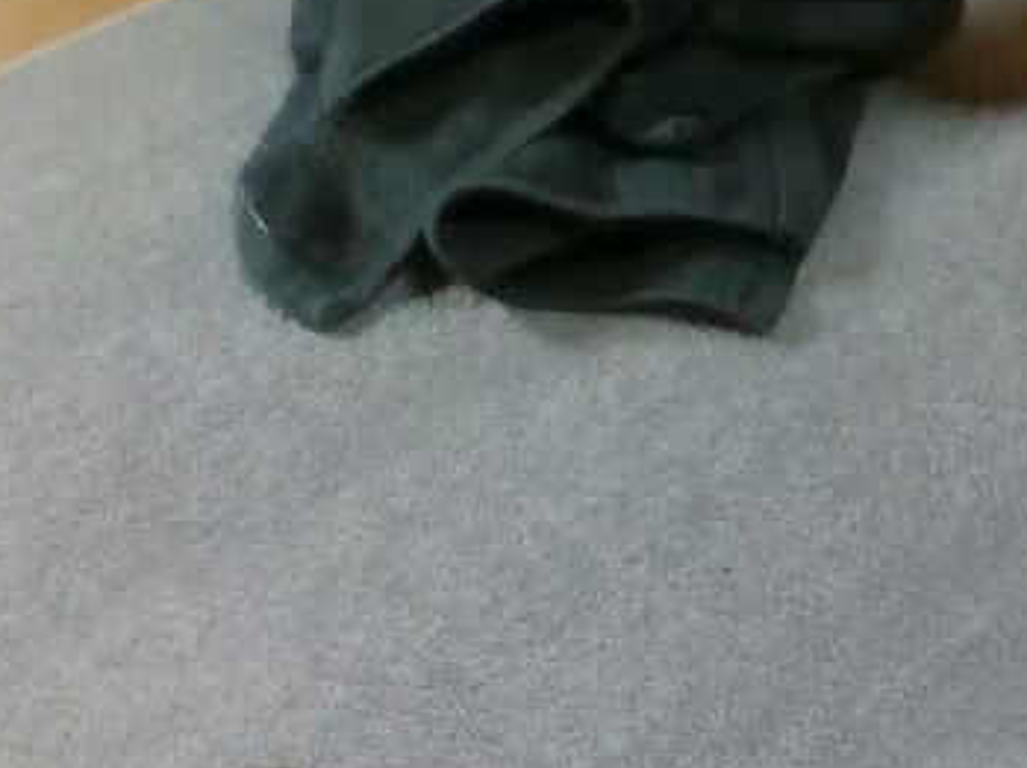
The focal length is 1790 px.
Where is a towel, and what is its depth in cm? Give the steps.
Pixel: (598, 22)
Opposite edges: (296, 54), (917, 58)
Size in pixels = √((917 - 296)² + (58 - 54)²) = 621 px
Real size ≈ 20.9 cm
Distance from the camera = focal length × real size / size in pixels = 1790 × 20.9 / 621 = 60.2 cm
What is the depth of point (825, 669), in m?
0.47
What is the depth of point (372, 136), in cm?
55.6
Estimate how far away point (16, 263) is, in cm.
55.2
